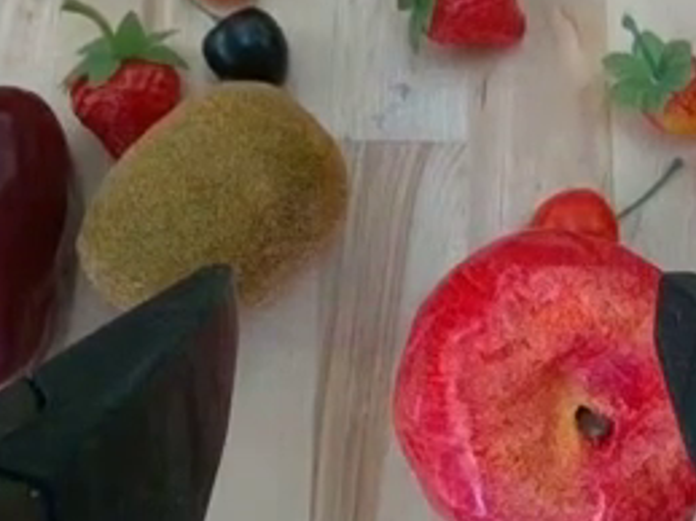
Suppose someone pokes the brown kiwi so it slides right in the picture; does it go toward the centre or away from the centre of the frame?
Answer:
toward the centre
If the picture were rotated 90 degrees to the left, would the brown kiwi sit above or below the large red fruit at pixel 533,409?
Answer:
below
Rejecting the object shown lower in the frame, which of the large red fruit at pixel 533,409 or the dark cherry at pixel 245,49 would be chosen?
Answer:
the dark cherry
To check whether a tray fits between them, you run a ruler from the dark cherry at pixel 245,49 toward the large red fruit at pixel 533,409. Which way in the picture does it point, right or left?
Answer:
right
